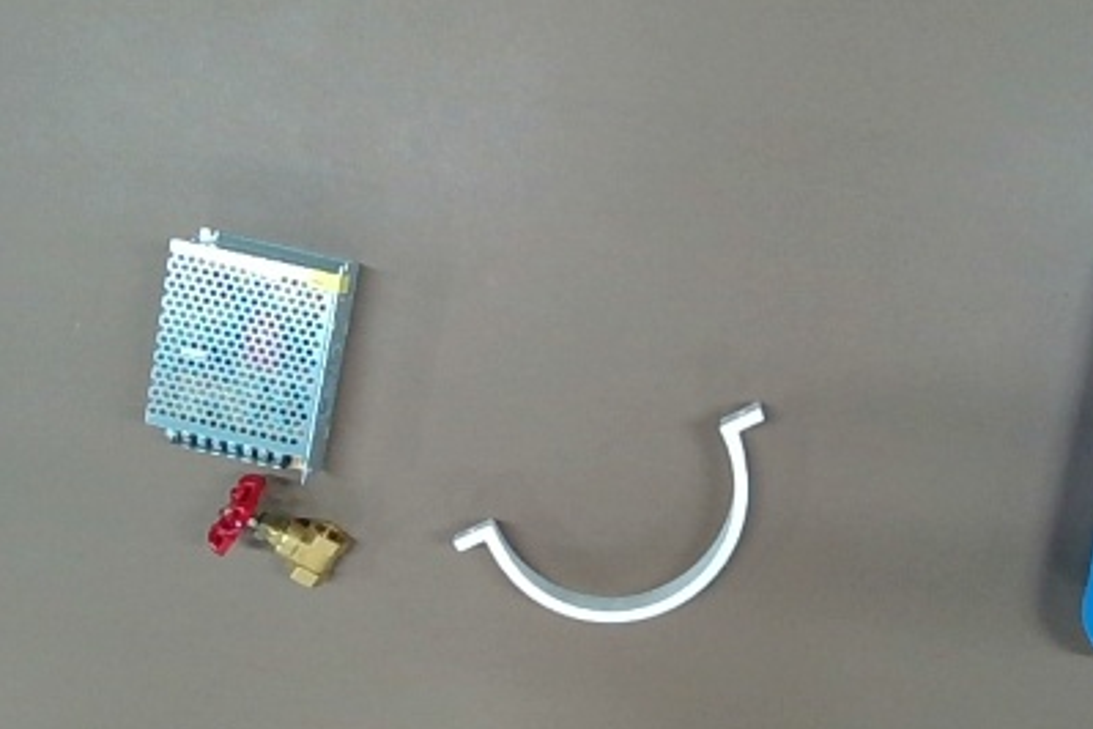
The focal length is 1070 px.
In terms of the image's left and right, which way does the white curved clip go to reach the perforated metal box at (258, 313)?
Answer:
left
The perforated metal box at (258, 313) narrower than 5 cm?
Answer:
no
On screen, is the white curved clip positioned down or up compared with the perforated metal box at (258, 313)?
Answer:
down
